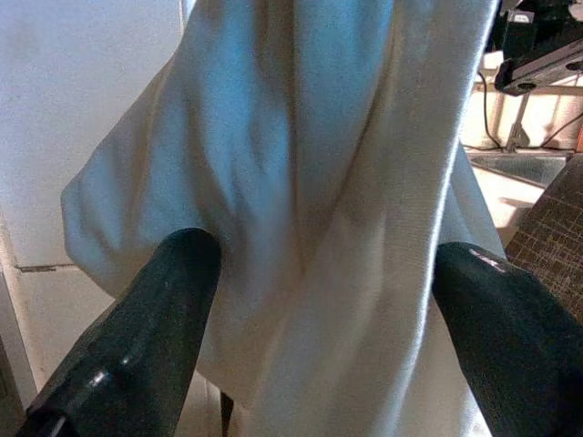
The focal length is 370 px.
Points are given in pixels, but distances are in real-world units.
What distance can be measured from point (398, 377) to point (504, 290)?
1.15 inches

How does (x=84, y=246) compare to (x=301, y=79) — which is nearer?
(x=301, y=79)

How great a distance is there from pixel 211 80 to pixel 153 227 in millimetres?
43

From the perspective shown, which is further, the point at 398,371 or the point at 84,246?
the point at 84,246

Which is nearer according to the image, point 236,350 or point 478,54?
point 478,54

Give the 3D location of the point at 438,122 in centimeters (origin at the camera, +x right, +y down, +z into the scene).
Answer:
(2.9, -1.9, 7.5)

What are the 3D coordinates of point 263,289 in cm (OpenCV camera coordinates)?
(-0.9, 2.0, 10.4)

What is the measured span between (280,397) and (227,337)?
2.5cm

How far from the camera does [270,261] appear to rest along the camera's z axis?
10.2cm

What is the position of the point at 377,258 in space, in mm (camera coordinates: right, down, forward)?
(19, 9, 83)

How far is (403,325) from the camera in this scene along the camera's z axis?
0.264 feet

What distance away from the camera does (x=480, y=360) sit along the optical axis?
7.5cm

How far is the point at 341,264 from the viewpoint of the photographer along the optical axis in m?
0.089

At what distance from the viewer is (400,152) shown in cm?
8.0

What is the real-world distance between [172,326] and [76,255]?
0.071 metres

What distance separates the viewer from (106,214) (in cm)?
11.2

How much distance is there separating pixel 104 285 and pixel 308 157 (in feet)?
0.255

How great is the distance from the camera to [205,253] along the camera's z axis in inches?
3.51

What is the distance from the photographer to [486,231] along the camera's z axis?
10.0 centimetres

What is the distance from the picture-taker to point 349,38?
0.077 metres

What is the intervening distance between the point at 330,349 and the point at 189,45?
82 mm
